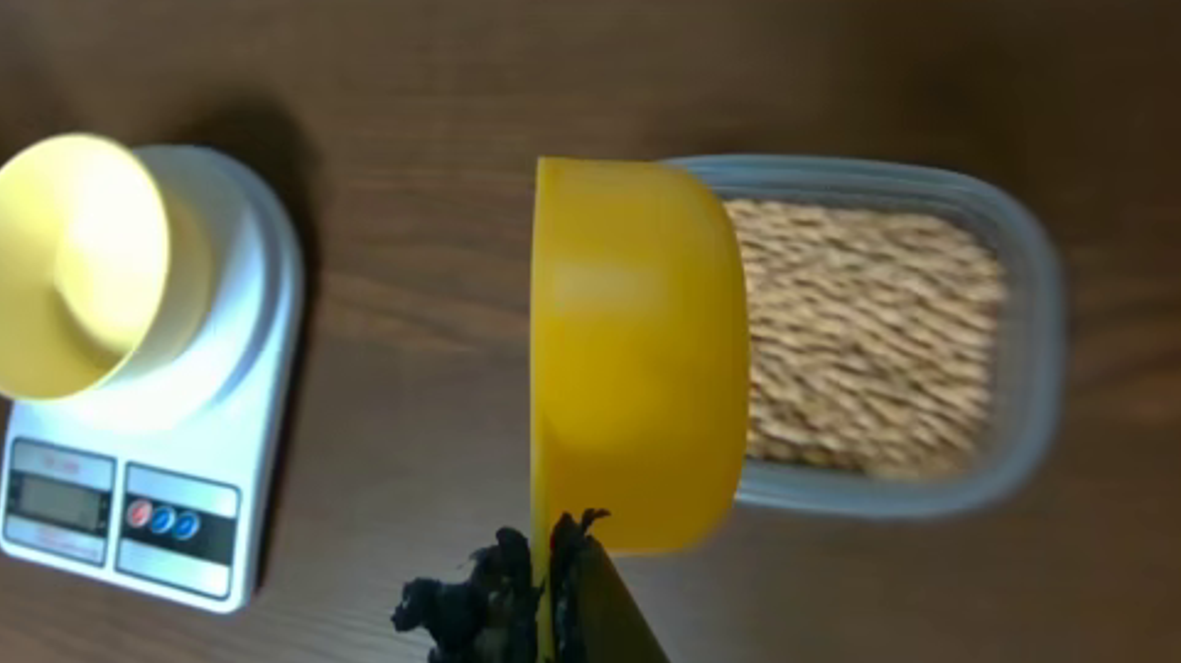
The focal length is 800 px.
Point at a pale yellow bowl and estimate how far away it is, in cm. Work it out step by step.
Position in the image: (79, 273)
Opposite edges: (37, 145), (110, 379)
Size in pixels = √((110 - 37)² + (379 - 145)²) = 245 px
Physical size ≈ 11.2 cm
Depth = focal length × physical size / size in pixels = 800 × 11.2 / 245 = 36.6 cm
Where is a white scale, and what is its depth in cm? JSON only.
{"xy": [141, 457], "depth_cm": 39.1}
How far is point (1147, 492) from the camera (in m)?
0.299
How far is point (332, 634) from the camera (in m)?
0.376
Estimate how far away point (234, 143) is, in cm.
43.0
